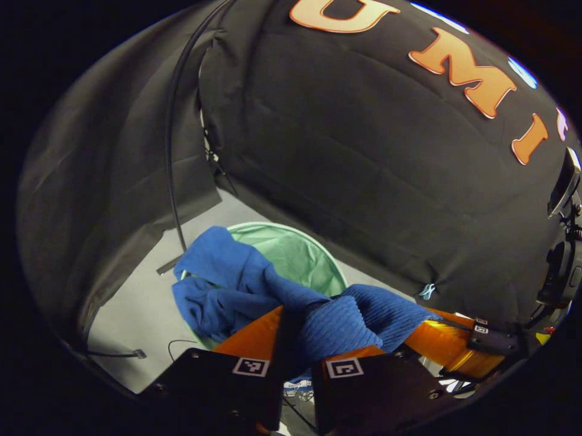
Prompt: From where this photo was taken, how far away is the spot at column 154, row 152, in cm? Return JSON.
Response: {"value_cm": 56.0}

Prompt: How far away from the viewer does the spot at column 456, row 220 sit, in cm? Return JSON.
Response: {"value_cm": 58.1}

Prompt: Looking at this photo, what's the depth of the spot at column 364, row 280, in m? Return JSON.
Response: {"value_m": 0.966}

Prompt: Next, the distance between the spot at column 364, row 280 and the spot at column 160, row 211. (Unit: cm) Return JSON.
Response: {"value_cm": 110.5}

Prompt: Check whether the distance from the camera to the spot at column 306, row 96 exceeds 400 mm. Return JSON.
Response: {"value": true}

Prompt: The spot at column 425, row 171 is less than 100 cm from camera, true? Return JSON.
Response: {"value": true}

